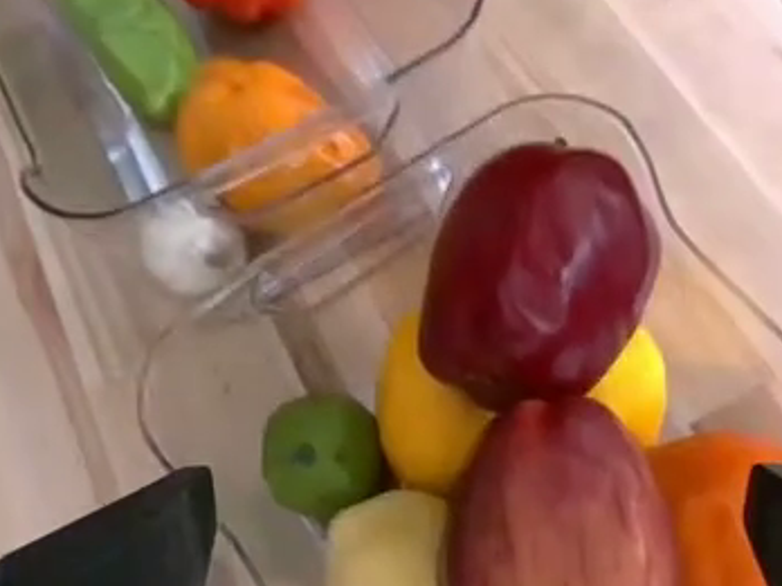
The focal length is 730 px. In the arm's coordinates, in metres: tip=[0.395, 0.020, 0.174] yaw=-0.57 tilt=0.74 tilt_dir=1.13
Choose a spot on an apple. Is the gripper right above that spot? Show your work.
Apple: pixel (558, 575)
Spot straight below the gripper: (503, 558)
Offset right in the image ≈ 0.013 m
Offset up in the image ≈ -0.004 m
Image right, in the arm's axes = (cos(yaw), sin(yaw)) = (cos(-0.57), sin(-0.57)) = (0.842, -0.540)
Image up, in the arm's axes = (-sin(yaw), cos(yaw)) = (0.540, 0.842)
Move = offset right * image right + offset up * image up = 0.013 * (0.842, -0.540) + (-0.004) * (0.540, 0.842) = (0.009, -0.010) m
Goal = tip + move = (0.395, 0.020) + (0.009, -0.010) = (0.404, 0.010) m
Length of the move = sqrt(0.009^2 + (-0.010)^2) = 0.013 m
Lined up (within 0.02 m)? 0.013 < 0.02, so yes
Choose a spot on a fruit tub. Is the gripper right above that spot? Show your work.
Fruit tub: pixel (284, 337)
Spot straight below the gripper: (503, 558)
Offset right in the image ≈ -0.095 m
Offset up in the image ≈ 0.111 m
Image right, in the arm's axes = (cos(yaw), sin(yaw)) = (cos(-0.57), sin(-0.57)) = (0.842, -0.540)
Image up, in the arm's axes = (-sin(yaw), cos(yaw)) = (0.540, 0.842)
Move = offset right * image right + offset up * image up = -0.095 * (0.842, -0.540) + 0.111 * (0.540, 0.842) = (-0.020, 0.145) m
Goal = tip + move = (0.395, 0.020) + (-0.020, 0.145) = (0.375, 0.165) m
Length of the move = sqrt((-0.020)^2 + 0.145^2) = 0.146 m
Lined up (within 0.02 m)? 0.146 >= 0.02, so no
